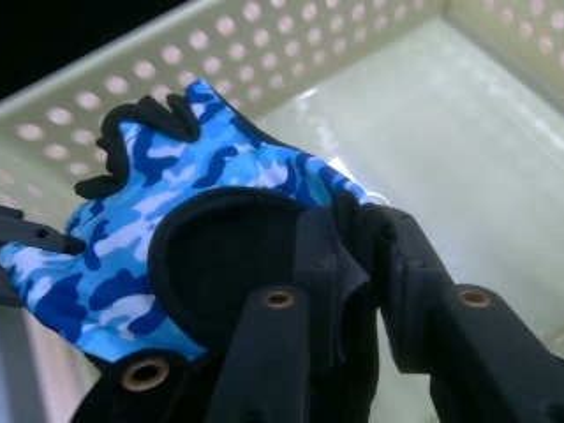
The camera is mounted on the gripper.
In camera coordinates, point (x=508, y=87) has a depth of 0.217 metres.
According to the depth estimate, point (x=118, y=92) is 0.198 metres from the camera.
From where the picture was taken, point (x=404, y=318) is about 0.072 metres away.
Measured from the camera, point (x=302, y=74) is 0.241 metres away.
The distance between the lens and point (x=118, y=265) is 0.090 metres.
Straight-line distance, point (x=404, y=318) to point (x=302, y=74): 0.200 metres.
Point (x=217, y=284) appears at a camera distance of 0.089 metres.
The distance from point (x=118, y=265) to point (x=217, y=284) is 0.022 metres.
